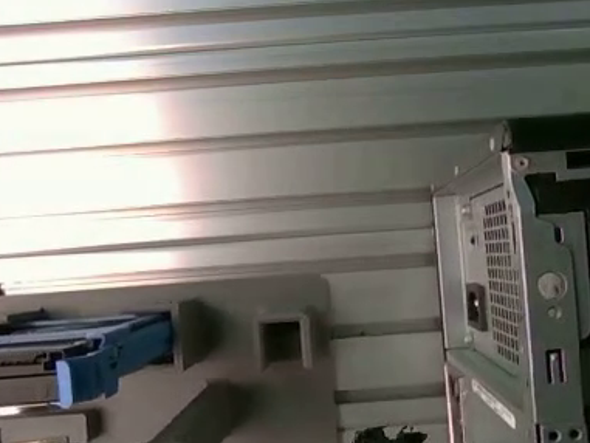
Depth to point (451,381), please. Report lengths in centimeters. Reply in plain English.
Point (451,381) sits 34.5 centimeters from the camera.

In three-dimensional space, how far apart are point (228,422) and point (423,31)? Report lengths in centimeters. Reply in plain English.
From point (228,422) to point (423,31) it is 26.3 centimeters.

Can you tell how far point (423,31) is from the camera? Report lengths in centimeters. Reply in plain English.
Seen from the camera, point (423,31) lies at a depth of 37.6 centimeters.

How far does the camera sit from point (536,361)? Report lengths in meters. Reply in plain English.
Point (536,361) has a depth from the camera of 0.195 meters.

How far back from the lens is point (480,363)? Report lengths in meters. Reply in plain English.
The depth of point (480,363) is 0.305 meters.

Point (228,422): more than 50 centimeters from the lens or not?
no

